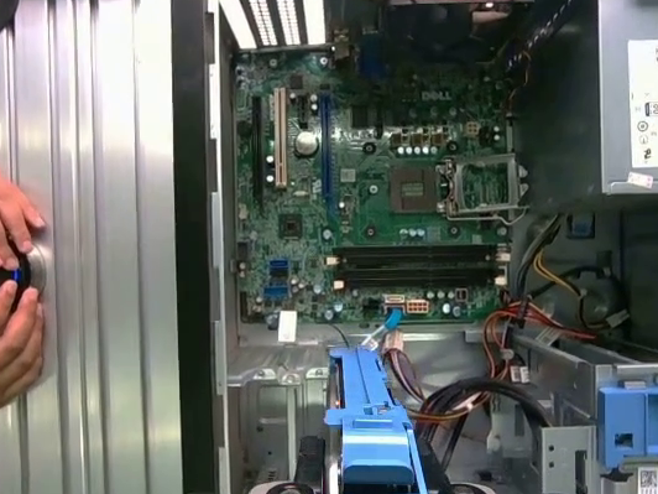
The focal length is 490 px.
**what is distance of the spot at column 640, row 458 to the camera
(in cm) Tell me briefly.**
Looking through the camera, the spot at column 640, row 458 is about 28.6 cm away.

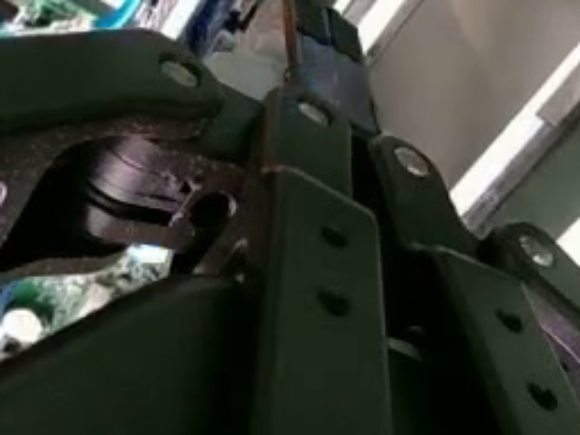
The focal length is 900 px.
**what is distance of the spot at column 254, row 261 to the camera
(in cm) Tell me briefly.**
Looking through the camera, the spot at column 254, row 261 is about 9.1 cm away.

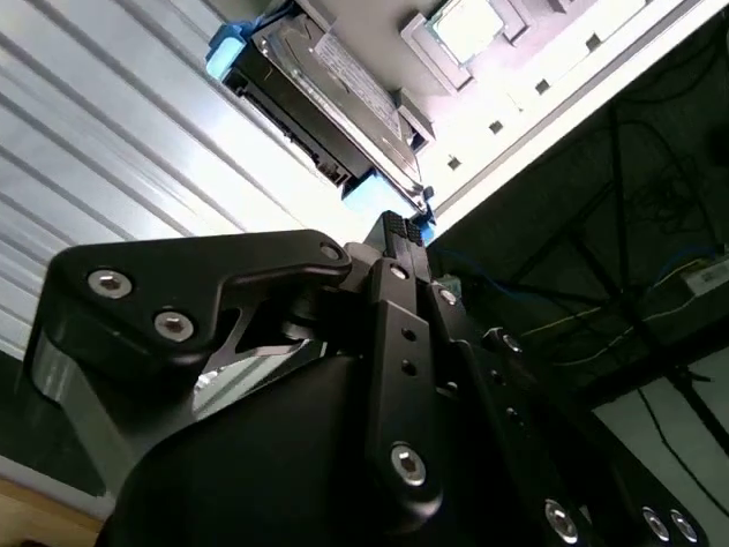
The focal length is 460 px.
**what is distance of the spot at column 445, row 250 to the camera
(in cm) Tell me briefly.**
Looking through the camera, the spot at column 445, row 250 is about 136.3 cm away.

